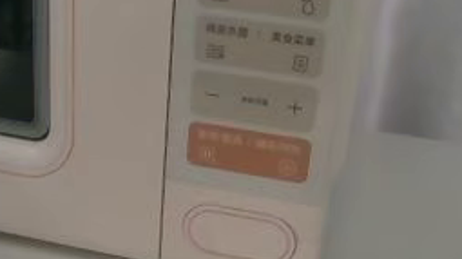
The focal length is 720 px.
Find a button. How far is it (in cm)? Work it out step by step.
Position in the image: (240, 236)
Opposite edges: (183, 224), (296, 245)
Apparent size = √((296 − 183)² + (245 − 224)²) = 115 px
Physical size ≈ 5.7 cm
Distance = focal length × physical size ÷ apparent size = 720 × 5.7 ÷ 115 = 35.7 cm
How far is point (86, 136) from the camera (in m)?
0.360
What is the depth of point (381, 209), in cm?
47.6
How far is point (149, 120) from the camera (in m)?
0.347
